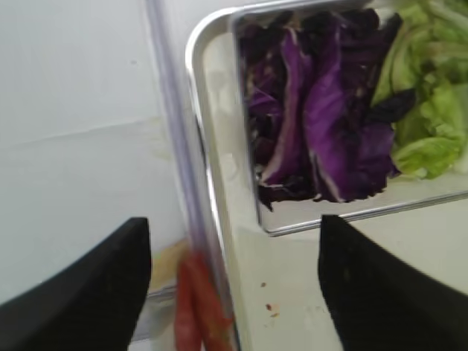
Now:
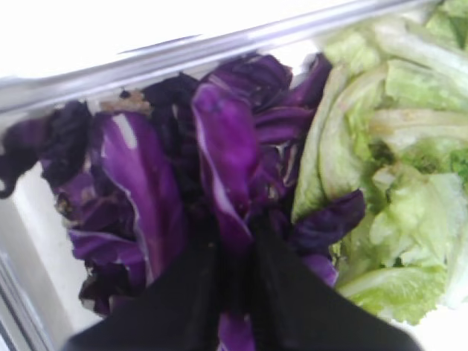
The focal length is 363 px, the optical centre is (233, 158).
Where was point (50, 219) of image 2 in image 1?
[227, 96]
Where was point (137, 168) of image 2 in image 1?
[297, 56]
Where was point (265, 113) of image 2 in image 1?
[363, 41]
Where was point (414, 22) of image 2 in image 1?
[449, 0]
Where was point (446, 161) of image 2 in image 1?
[464, 75]
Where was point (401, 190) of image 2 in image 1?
[438, 88]
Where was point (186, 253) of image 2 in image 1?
on the gripper
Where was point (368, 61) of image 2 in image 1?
[423, 19]
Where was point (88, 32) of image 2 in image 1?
out of view
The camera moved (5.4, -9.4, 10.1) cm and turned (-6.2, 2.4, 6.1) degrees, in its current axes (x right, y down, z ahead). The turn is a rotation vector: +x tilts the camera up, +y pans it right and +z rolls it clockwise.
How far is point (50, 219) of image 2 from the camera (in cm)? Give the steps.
Match in image 1: (227, 96)
Lens distortion: small
Corrected for the turn = (227, 96) rotated by (6.2, -2.4, -6.1) degrees = (203, 56)
Parallax in y = 56 - 219 = -163 px
Pixels from centre = 56 - 158 = -102 px
Depth = (focal length × move down - pixels from centre × move ahead) / parallax = (363 × (-9.4) - (-102) × 10.1) / (-163) = (-3412.2 - (-1030.2)) / (-163) = -2382 / (-163) = 14.6 cm
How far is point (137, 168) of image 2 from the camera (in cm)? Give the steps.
Match in image 1: (297, 56)
Lens distortion: small
Corrected for the turn = (297, 56) rotated by (6.2, -2.4, -6.1) degrees = (270, 7)
Parallax in y = 7 - 168 = -161 px
Pixels from centre = 7 - 158 = -151 px
Depth = (focal length × move down - pixels from centre × move ahead) / parallax = (363 × (-9.4) - (-151) × 10.1) / (-161) = (-3412.2 - (-1525.1)) / (-161) = -1887.1 / (-161) = 11.7 cm
